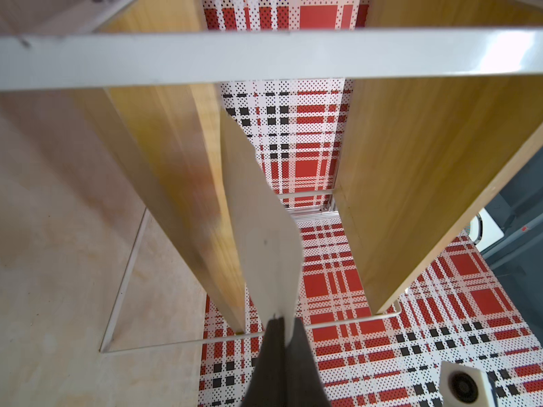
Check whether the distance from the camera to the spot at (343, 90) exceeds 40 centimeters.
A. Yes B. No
A

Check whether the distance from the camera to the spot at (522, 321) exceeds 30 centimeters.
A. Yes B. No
A

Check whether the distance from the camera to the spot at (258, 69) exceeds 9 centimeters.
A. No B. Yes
A

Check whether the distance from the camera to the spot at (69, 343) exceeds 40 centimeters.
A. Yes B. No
B

